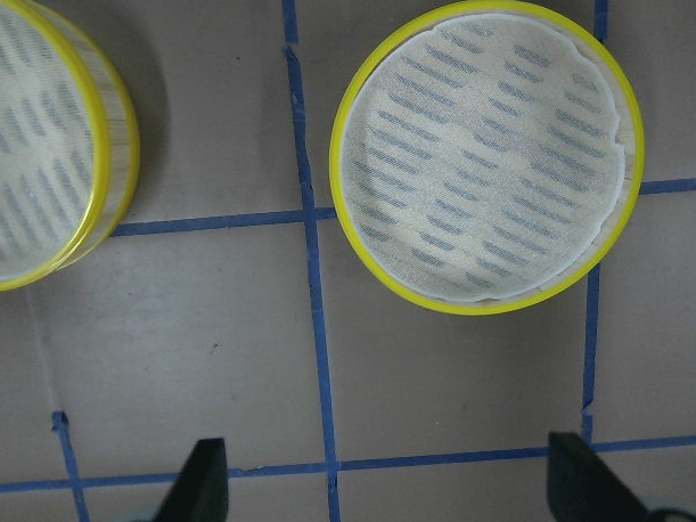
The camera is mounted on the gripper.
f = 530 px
Q: depth of the spot at [442, 353] relative to the spot at [79, 158], how much more
Report lengths in centimetres.
A: Around 7 cm.
Q: Distance, the spot at [79, 158] to the spot at [442, 353]? Report lengths in centimetres.
A: Around 34 cm.
Q: what is distance of the spot at [235, 392] to the camera
Report lengths in centimetres.
A: Around 48 cm.
Q: Let me know the depth of the spot at [579, 9]. Report lengths in centimetres.
A: Around 40 cm.
Q: What's the depth of the spot at [550, 359] in this frame? Report lengths in centimetres.
A: Around 47 cm.
